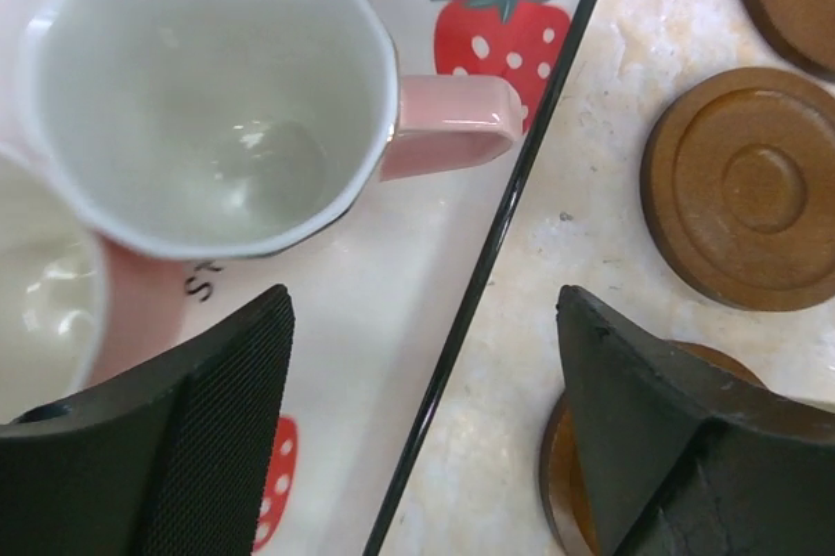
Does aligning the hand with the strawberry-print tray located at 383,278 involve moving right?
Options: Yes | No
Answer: No
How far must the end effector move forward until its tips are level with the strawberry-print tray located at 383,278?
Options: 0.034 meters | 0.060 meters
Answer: 0.060 meters
